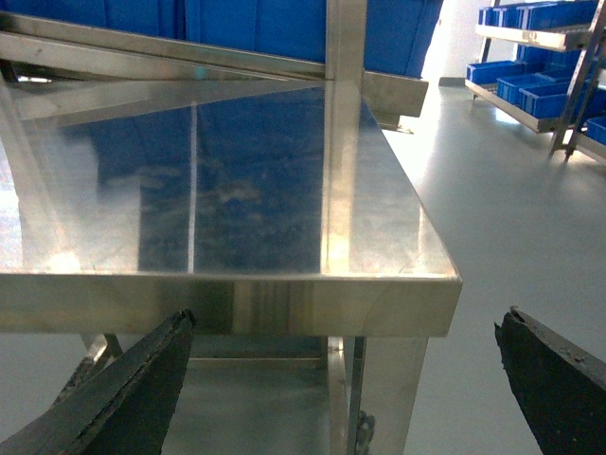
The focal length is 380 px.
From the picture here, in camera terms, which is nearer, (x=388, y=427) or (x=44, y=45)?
(x=388, y=427)

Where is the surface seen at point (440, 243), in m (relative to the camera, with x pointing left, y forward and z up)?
(-0.072, 0.207, -0.004)

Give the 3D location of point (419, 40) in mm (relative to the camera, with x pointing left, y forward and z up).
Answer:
(-207, 701, 364)

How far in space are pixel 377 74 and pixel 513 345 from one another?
0.702m

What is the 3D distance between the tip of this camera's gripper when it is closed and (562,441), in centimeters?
5.3

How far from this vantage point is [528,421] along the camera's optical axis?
0.289 ft

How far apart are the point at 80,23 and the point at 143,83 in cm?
26.2

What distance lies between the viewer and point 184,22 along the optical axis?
765mm

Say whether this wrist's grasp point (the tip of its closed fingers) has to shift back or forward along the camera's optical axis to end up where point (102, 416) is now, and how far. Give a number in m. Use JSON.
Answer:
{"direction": "back", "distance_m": 0.034}

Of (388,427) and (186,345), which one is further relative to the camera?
(388,427)

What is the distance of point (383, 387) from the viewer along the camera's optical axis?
0.776 feet

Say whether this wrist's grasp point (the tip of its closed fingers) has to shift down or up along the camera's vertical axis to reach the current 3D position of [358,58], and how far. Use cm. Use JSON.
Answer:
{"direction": "up", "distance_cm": 32.5}

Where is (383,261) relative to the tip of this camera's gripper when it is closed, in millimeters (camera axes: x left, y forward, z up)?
(-29, 91, 10)

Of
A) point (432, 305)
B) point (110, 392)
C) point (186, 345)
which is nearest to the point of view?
point (110, 392)

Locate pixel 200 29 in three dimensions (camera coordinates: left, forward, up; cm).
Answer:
(20.1, 70.3, 38.5)

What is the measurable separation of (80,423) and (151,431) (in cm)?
2.1

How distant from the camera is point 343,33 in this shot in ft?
2.043

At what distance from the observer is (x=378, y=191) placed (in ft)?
0.887

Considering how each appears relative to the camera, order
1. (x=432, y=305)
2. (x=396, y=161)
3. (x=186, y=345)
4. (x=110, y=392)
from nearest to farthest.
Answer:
(x=110, y=392) → (x=186, y=345) → (x=432, y=305) → (x=396, y=161)

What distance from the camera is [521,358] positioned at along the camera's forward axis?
3.51 inches

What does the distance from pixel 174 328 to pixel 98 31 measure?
0.787 m

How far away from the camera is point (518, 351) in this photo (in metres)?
0.090

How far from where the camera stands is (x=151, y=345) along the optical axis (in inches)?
3.33

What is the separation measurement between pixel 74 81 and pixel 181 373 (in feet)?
2.595

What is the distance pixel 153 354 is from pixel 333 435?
0.768m

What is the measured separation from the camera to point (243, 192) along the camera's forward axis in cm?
27.3

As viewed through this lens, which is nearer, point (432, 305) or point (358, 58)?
point (432, 305)
